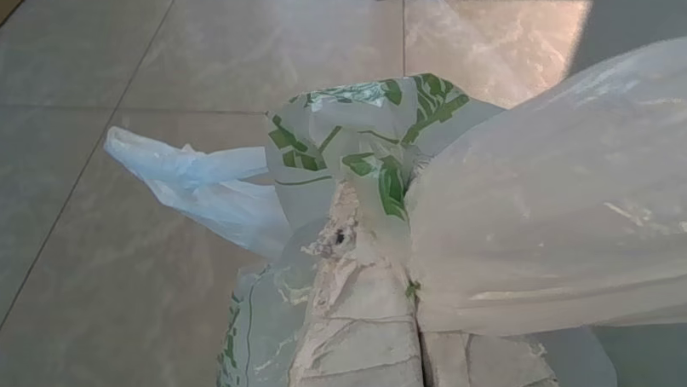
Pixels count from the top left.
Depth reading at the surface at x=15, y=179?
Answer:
3.4 ft
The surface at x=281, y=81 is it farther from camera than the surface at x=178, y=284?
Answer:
yes
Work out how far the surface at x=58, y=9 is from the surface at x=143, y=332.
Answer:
3.4 ft
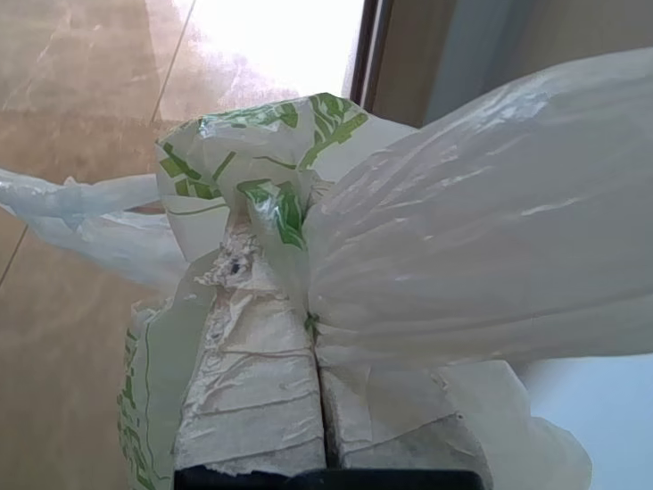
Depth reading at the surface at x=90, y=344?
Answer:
2.6 ft
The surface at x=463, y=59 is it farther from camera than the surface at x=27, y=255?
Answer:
no
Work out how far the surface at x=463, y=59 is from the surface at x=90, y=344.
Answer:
2.1 ft
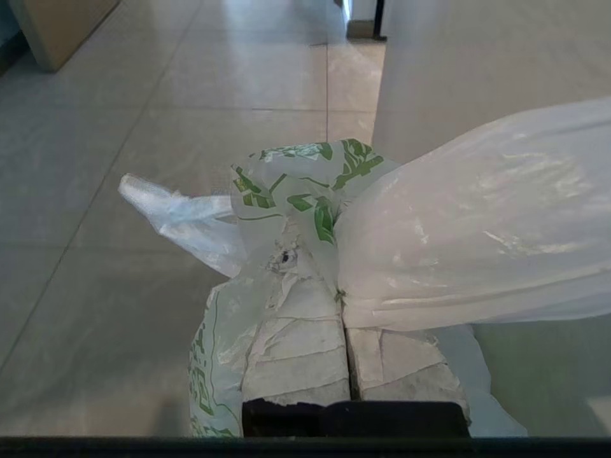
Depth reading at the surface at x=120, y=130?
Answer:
4.1 ft
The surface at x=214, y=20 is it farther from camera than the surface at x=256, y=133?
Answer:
yes
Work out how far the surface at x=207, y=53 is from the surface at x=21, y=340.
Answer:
4.1 ft
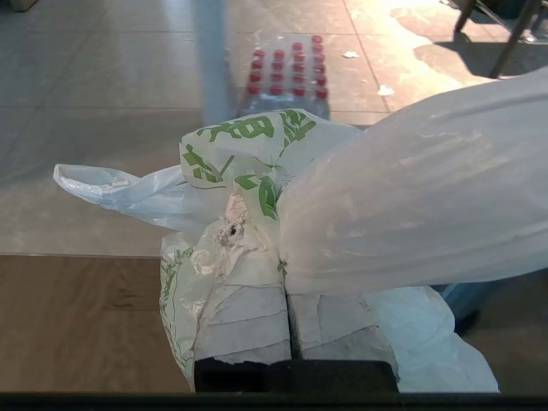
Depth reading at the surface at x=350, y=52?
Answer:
5.3 ft
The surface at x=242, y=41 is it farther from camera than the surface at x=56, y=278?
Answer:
yes
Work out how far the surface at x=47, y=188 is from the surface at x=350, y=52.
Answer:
4.2 ft
